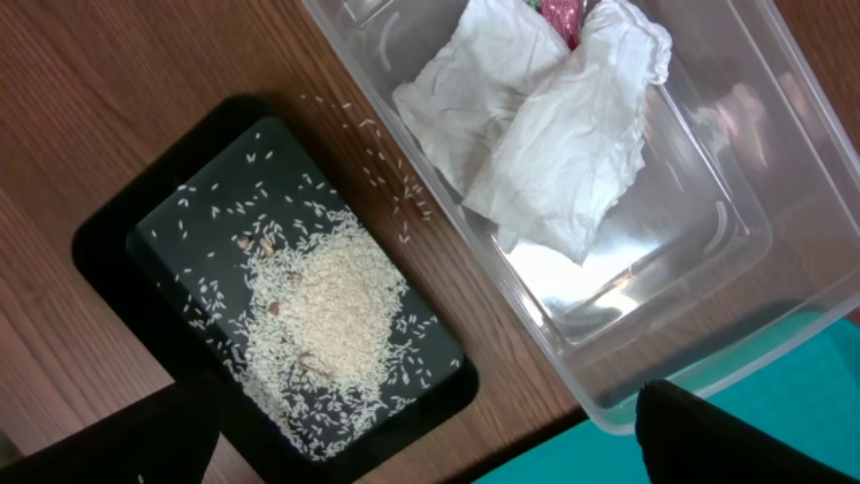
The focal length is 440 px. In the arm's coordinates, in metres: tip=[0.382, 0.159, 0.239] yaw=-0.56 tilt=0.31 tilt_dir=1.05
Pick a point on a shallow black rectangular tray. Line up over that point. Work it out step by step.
Shallow black rectangular tray: at (126, 257)
Going straight down, the gripper lands at: (434, 241)
Gap right in the image: about -0.242 m
Gap up in the image: about -0.016 m
Image right, in the arm's axes = (cos(yaw), sin(yaw)) = (cos(-0.56), sin(-0.56)) = (0.847, -0.531)
Image up, in the arm's axes = (-sin(yaw), cos(yaw)) = (0.531, 0.847)
Move = gap right * image right + gap up * image up = -0.242 * (0.847, -0.531) + (-0.016) * (0.531, 0.847) = (-0.213, 0.115) m
Target = tip + move = (0.382, 0.159) + (-0.213, 0.115) = (0.169, 0.274) m
Distance to move = sqrt((-0.213)^2 + 0.115^2) = 0.242 m
Already lined up (within 0.02 m)? 0.242 >= 0.02, so no
